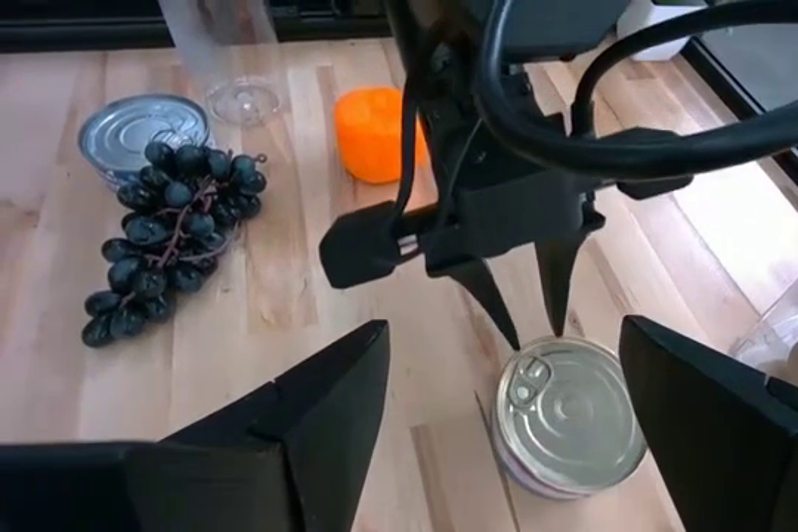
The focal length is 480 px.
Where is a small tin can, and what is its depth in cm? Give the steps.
Position in the image: (569, 444)
Edges: (535, 342), (586, 495)
Size in the image = √((586 - 535)² + (495 - 342)²) = 161 px
Physical size ≈ 8.2 cm
Depth = focal length · physical size / size in the image = 480 · 8.2 / 161 = 24.4 cm
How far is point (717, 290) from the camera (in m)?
0.372
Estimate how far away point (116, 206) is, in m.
0.348
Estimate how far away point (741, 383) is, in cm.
7.2
